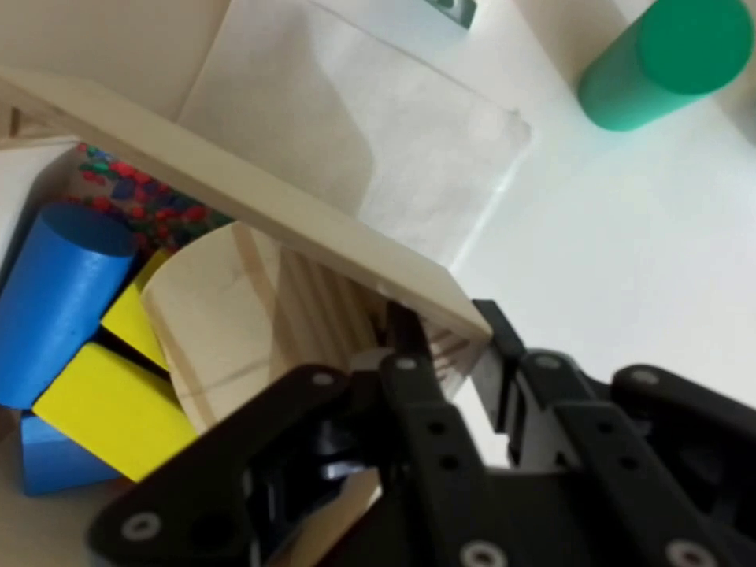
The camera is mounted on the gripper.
- From the image, estimate how long the blue cylinder @ (77, 253) really is. A rough figure will do. Reply in plain English.
- I'd say 0.07 m.
